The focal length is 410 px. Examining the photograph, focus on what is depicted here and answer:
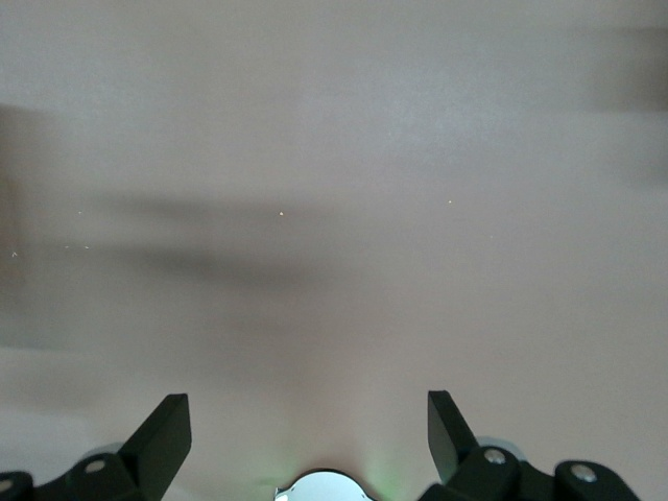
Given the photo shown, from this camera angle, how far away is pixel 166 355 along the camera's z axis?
67.6 cm

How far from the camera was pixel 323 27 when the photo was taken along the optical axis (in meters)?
0.54

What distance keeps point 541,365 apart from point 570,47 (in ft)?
1.53

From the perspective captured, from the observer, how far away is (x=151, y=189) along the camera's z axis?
0.60 meters

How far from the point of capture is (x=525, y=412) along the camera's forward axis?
0.66 meters

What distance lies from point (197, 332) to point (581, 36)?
700 mm

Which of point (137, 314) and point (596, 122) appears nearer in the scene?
point (596, 122)

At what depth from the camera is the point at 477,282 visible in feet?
2.01

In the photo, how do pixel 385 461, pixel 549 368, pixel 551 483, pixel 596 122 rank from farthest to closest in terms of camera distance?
pixel 385 461, pixel 549 368, pixel 596 122, pixel 551 483

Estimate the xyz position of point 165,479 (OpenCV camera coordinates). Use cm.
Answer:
(-5.4, 7.2, 12.6)

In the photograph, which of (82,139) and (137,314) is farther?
(137,314)

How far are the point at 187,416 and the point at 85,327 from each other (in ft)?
2.09

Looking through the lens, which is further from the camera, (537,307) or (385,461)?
(385,461)

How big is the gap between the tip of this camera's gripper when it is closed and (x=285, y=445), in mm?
618

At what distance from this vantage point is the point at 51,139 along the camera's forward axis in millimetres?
594

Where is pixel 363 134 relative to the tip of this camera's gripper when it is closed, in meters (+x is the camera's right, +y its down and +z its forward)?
(0.049, -0.226, 0.404)

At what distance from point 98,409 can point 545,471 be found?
79.0cm

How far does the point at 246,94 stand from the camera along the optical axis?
56.3cm

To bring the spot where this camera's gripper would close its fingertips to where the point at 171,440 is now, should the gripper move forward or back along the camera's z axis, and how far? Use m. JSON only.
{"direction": "back", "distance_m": 0.032}

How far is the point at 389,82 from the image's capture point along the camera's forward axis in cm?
54.9

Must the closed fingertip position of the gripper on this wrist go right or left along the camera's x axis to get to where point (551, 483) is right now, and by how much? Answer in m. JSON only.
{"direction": "right", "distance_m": 0.064}

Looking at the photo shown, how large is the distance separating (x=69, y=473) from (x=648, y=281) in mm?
728

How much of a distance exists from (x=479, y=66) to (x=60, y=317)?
758 millimetres

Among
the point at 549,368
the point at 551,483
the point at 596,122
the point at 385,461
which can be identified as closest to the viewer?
the point at 551,483

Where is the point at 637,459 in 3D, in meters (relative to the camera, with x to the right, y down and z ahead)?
(0.506, 0.350, 0.675)

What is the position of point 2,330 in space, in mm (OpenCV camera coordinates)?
(-568, 133, 681)

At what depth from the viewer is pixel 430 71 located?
21.38 inches
